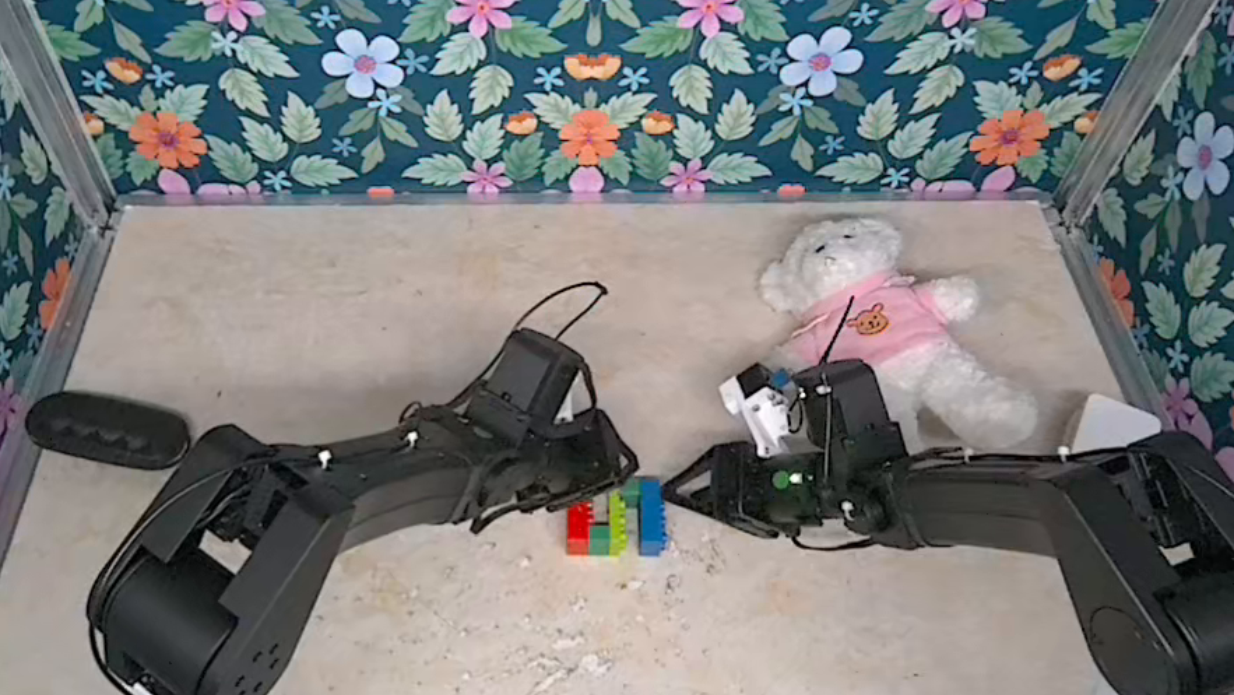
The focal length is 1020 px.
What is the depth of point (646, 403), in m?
1.052
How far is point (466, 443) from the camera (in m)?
0.708
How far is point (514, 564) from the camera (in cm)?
93.8
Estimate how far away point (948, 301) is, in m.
1.004
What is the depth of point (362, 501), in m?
0.575
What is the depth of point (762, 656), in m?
0.888
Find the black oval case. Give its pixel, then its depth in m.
(120, 431), 0.985 m
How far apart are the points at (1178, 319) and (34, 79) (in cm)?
123.9
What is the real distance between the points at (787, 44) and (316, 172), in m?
0.563
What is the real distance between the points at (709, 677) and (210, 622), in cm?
51.1
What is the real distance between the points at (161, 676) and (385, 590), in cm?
43.0
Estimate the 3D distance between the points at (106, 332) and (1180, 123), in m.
1.169
